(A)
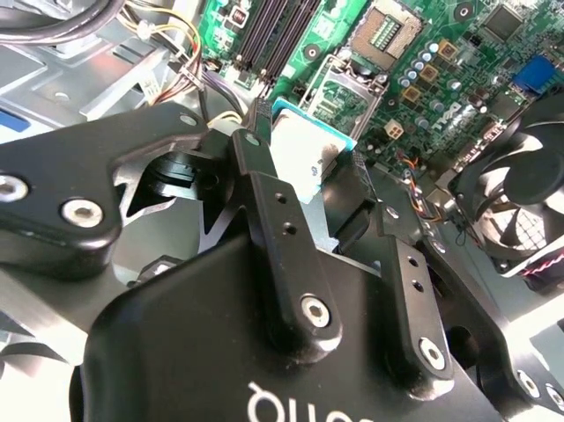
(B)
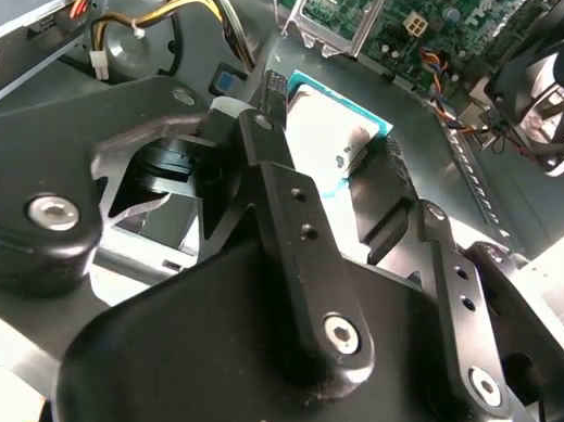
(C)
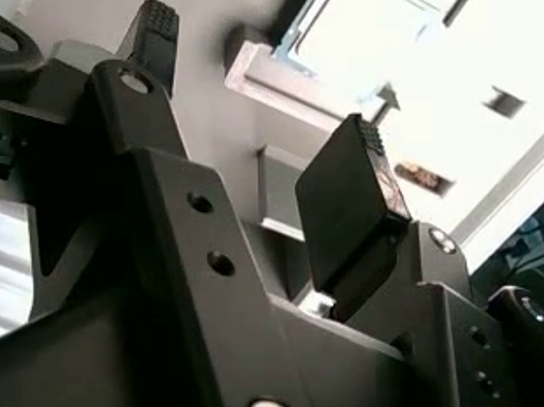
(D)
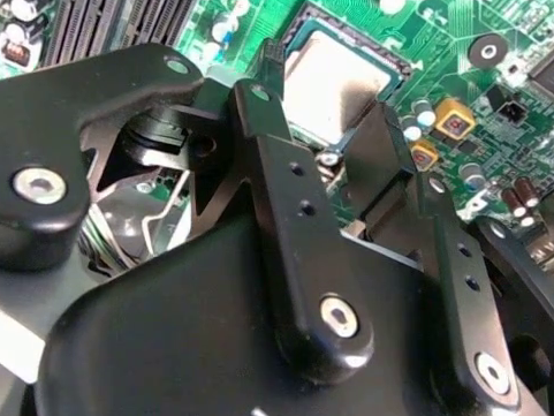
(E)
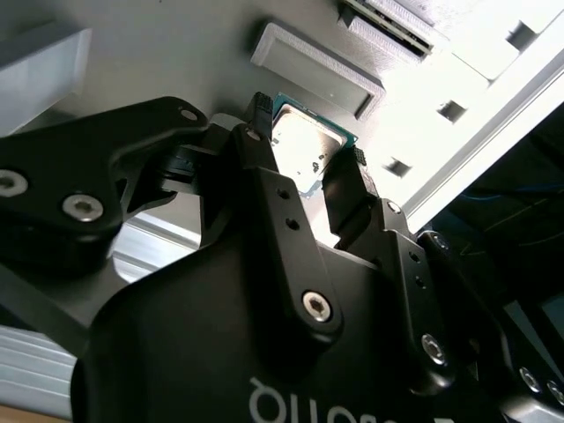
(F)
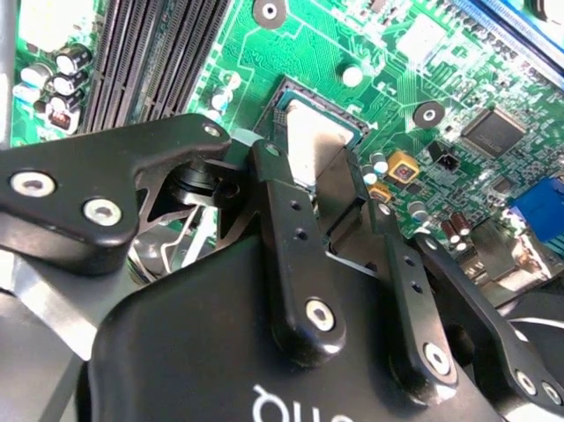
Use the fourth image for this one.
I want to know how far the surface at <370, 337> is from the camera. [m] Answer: 0.07
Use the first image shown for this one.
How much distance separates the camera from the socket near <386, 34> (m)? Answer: 0.25
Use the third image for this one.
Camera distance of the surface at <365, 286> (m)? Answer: 0.13
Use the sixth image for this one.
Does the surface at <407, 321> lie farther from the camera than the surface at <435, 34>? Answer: no
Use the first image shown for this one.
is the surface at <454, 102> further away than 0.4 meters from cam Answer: no
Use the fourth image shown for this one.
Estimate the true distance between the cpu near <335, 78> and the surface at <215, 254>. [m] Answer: 0.09
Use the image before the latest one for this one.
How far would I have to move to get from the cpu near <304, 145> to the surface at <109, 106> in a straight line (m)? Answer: 0.10
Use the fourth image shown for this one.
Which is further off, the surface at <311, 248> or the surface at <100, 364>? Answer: surface at <311, 248>
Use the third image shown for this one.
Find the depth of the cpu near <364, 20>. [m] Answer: 0.22
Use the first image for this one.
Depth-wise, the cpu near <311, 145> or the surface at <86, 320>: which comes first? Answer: surface at <86, 320>
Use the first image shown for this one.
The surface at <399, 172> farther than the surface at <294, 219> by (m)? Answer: 0.23
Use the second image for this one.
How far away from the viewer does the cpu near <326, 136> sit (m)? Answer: 0.15
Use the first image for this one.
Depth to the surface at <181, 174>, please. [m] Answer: 0.11
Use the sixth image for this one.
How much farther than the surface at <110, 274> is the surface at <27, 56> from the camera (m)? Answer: 0.07
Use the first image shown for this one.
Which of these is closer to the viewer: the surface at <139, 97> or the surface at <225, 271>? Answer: surface at <225, 271>
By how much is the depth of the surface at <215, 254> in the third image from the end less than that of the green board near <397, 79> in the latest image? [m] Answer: 0.06
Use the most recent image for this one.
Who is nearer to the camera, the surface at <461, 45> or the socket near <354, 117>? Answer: surface at <461, 45>
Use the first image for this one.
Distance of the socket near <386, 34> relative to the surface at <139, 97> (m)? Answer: 0.19
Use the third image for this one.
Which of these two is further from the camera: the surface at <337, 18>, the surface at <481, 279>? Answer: surface at <481, 279>
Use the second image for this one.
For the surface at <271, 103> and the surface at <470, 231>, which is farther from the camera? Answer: surface at <470, 231>
